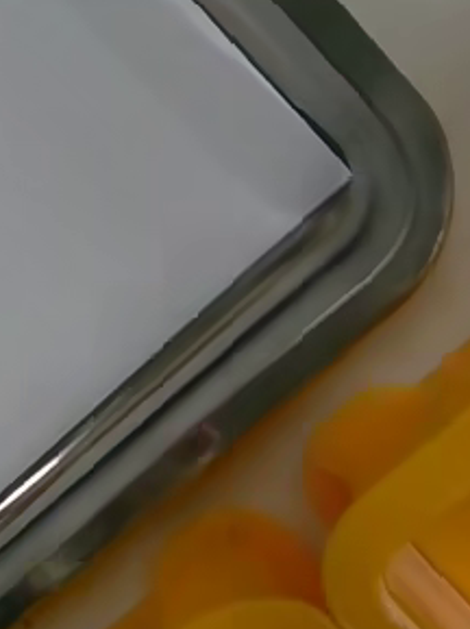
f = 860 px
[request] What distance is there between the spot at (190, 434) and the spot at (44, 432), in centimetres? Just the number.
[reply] 5.4
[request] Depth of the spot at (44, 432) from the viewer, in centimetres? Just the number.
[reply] 26.1
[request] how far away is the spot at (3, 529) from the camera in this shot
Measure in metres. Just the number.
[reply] 0.261
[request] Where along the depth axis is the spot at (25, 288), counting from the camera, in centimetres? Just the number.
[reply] 25.1
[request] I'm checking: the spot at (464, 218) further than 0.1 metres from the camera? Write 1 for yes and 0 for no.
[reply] 1
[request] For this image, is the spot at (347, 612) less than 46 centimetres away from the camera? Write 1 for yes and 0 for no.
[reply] 1
